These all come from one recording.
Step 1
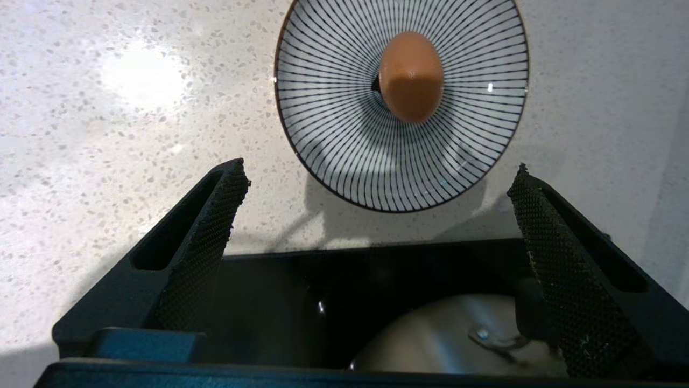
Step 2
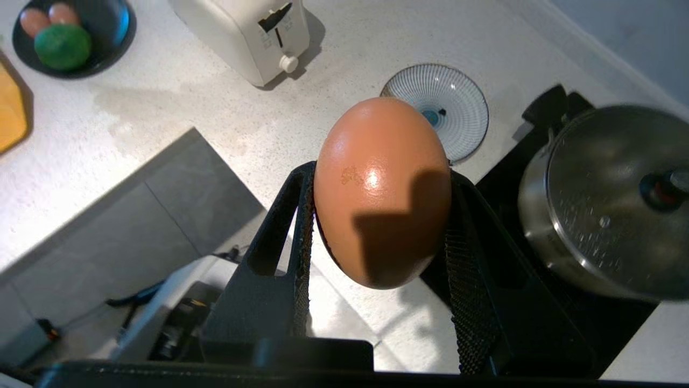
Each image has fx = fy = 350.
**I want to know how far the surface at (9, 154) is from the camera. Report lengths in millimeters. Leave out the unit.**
575

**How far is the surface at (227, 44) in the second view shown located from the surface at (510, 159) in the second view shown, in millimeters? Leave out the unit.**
458

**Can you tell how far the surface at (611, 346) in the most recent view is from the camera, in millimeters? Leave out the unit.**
475

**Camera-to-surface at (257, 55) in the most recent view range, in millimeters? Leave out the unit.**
508

